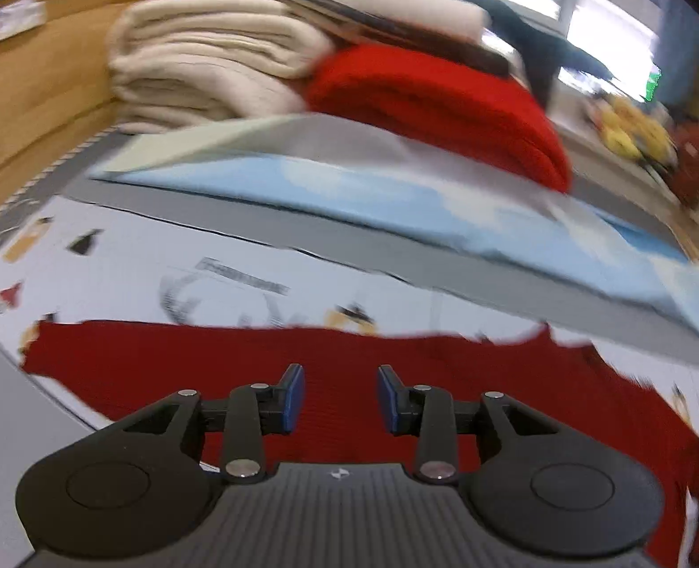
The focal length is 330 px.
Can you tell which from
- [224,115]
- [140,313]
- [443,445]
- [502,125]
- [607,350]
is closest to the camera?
[443,445]

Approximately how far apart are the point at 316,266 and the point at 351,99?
32.2 centimetres

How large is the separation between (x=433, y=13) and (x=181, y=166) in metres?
0.561

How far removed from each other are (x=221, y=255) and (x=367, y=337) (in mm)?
220

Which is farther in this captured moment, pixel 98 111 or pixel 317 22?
pixel 98 111

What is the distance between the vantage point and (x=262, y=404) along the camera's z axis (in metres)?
0.096

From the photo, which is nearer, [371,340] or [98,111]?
[371,340]

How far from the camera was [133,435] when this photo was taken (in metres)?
0.061

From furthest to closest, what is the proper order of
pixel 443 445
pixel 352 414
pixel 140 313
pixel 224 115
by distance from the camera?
1. pixel 224 115
2. pixel 140 313
3. pixel 352 414
4. pixel 443 445

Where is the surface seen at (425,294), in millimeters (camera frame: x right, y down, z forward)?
(97, 12, 417)

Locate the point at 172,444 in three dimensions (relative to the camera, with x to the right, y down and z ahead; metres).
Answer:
(-0.041, 0.037, 0.062)

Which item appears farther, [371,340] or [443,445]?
[371,340]

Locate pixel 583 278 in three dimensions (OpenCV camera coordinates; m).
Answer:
(0.408, -0.012, 0.476)

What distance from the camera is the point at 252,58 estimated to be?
539 mm

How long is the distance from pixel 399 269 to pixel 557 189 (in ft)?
1.331

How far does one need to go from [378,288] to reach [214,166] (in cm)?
36.8

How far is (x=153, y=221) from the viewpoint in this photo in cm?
44.8

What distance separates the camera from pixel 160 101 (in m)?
0.593

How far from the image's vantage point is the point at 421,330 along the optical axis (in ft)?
1.231

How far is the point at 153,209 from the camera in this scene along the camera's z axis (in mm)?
468

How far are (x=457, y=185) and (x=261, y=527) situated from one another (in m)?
0.622

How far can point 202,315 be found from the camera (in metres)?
0.346

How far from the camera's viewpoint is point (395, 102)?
20.15 inches
